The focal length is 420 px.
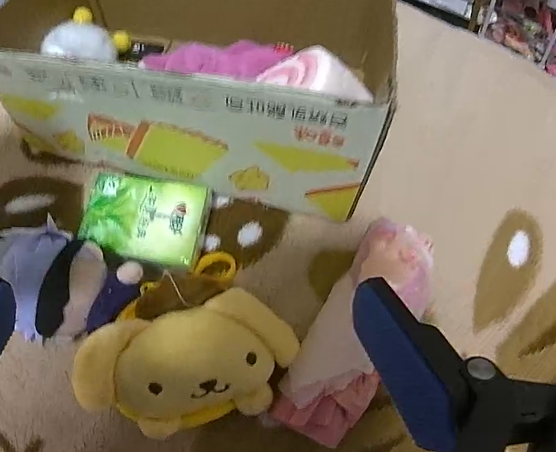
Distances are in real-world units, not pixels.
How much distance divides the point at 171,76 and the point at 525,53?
1032 mm

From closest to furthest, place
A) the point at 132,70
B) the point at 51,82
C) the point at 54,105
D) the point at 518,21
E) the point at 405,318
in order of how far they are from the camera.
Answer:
1. the point at 405,318
2. the point at 132,70
3. the point at 51,82
4. the point at 54,105
5. the point at 518,21

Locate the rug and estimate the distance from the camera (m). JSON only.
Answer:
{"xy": [489, 133], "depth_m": 0.309}

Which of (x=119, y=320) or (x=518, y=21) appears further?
(x=518, y=21)

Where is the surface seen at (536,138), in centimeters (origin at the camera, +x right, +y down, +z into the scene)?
(23.2, -6.3, 31.0)

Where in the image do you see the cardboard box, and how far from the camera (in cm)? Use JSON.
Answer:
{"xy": [186, 126], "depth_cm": 20.5}

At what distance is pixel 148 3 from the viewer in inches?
11.60

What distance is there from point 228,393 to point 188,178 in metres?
0.135

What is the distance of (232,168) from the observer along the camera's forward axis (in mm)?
234

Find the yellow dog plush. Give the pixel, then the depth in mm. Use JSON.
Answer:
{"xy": [196, 373], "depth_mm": 183}

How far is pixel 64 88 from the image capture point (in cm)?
19.6

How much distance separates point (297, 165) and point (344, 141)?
34 mm

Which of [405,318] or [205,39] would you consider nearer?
[405,318]

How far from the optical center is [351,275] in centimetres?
24.0

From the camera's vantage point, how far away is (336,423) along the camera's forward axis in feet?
0.664

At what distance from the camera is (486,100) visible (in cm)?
32.6

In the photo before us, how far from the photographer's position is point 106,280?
0.704 ft

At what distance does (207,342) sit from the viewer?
0.620ft

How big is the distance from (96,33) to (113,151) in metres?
0.095

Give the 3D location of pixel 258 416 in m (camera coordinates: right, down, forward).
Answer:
(-0.006, 0.107, 0.218)
